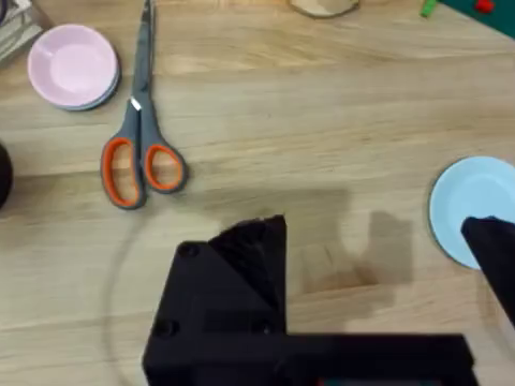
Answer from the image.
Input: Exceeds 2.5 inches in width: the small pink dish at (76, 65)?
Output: Yes
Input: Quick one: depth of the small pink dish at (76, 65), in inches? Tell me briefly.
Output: The small pink dish at (76, 65) lies at roughly 14.7 inches from the camera.
